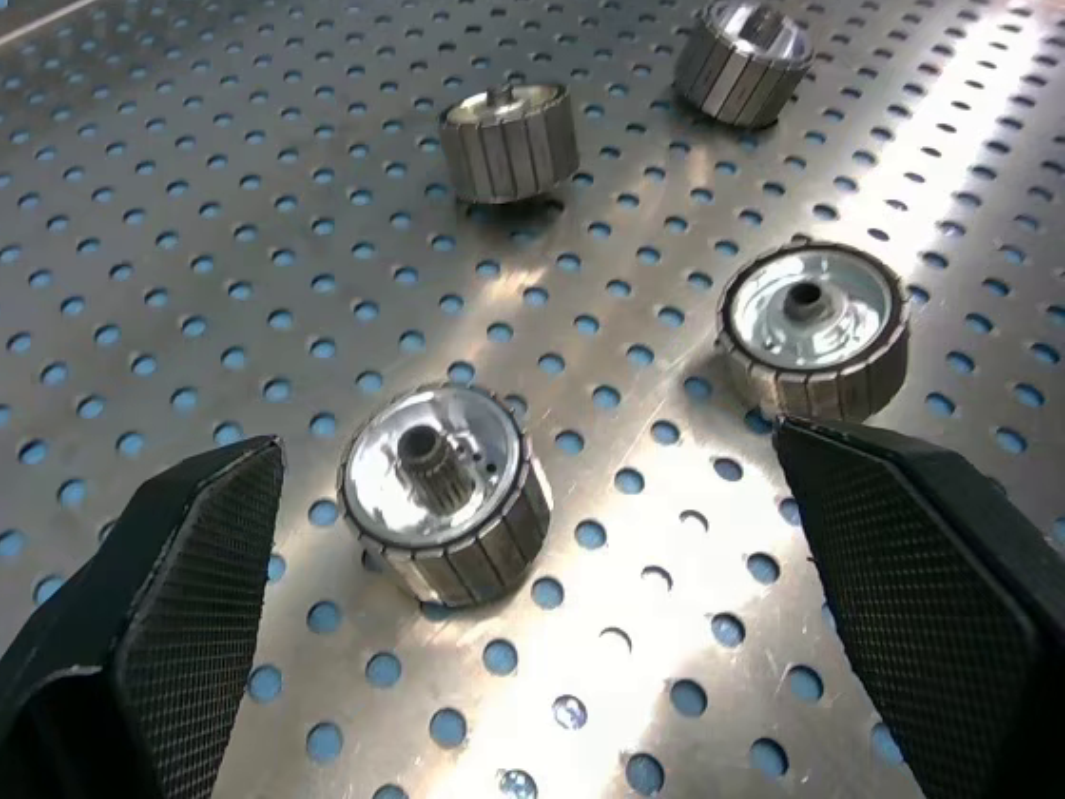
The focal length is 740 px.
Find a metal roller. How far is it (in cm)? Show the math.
Pixel: (442, 484)
Edge pixels: (389, 402), (506, 592)
Size in the image = √((506 − 389)² + (592 − 402)²) = 223 px
True size ≈ 4.3 cm
Distance = focal length × true size / size in the image = 740 × 4.3 / 223 = 14.3 cm
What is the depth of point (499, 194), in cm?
19.8
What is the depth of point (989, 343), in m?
0.179
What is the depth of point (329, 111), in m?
0.234
